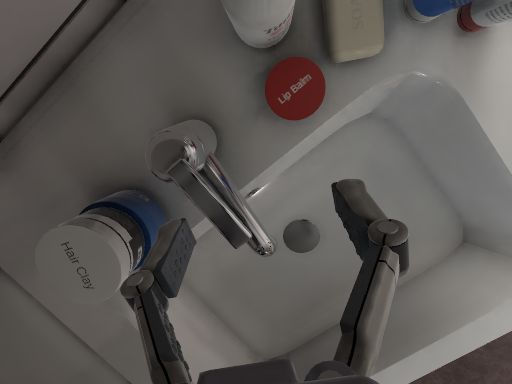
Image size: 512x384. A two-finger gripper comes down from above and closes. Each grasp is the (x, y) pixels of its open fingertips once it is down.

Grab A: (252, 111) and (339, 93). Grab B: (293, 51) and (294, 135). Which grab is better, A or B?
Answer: A

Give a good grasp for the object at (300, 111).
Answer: [[264, 119], [322, 61]]

